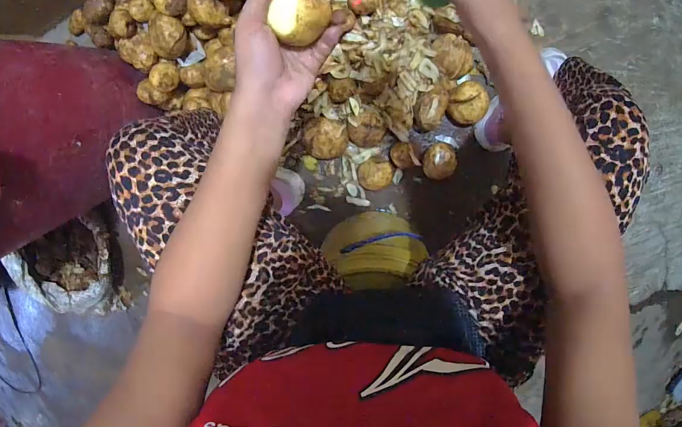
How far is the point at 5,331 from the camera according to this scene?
3.519 feet

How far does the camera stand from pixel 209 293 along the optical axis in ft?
0.958

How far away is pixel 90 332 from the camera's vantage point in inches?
38.89

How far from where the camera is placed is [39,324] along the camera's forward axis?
1.023 meters

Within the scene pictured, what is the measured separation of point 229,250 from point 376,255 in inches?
10.76

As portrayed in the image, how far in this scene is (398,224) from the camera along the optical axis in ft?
2.475

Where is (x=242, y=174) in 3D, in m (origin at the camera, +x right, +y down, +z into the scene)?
(-0.079, -0.031, 0.286)

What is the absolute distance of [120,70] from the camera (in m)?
0.613

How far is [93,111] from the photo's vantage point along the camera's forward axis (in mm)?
497

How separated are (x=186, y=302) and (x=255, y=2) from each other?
25.7 cm

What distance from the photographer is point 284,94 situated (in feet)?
0.938

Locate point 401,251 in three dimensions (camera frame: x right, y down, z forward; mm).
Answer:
(91, 56, 538)

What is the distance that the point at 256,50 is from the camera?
0.858 feet

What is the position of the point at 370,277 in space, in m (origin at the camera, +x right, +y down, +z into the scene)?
(0.042, 0.085, 0.491)
